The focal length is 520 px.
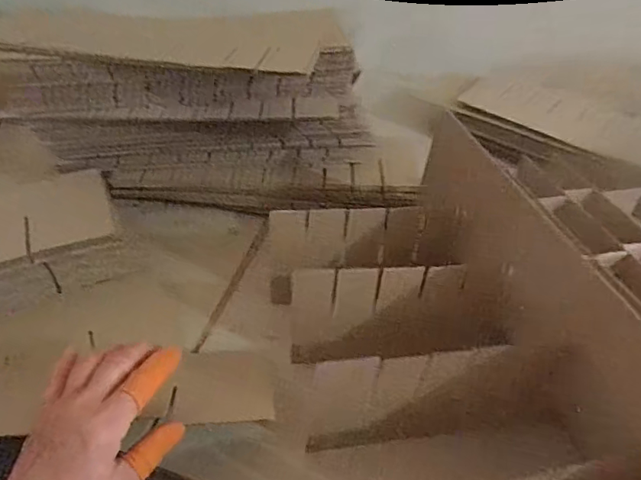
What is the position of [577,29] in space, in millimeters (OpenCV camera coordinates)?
(461, -380, 983)

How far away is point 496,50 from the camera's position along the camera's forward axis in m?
1.032

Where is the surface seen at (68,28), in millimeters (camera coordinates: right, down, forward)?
(-672, -564, 1344)

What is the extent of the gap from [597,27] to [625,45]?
0.187 ft

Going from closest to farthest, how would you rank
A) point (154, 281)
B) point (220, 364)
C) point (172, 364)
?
point (172, 364) < point (220, 364) < point (154, 281)

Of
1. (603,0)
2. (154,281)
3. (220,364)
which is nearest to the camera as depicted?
(220,364)

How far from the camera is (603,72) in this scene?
0.993 metres

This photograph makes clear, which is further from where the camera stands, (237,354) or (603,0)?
(603,0)

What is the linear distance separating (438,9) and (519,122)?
37.2cm

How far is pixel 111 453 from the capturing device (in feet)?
1.016

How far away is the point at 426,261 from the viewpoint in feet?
1.717

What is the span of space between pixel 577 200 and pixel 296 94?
303 millimetres

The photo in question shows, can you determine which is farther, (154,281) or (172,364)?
(154,281)

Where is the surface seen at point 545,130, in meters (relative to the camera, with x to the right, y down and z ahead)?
(0.303, -0.149, 0.737)

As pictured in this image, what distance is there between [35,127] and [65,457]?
16.01 inches

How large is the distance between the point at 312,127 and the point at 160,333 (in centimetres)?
29.0

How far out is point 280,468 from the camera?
1.391 ft

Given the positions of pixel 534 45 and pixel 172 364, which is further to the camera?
pixel 534 45

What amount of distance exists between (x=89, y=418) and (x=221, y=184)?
35.6 cm

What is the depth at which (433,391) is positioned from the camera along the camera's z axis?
1.318 feet

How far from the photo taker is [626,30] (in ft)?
3.141

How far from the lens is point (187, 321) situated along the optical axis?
518 mm

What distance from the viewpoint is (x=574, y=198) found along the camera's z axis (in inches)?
20.40
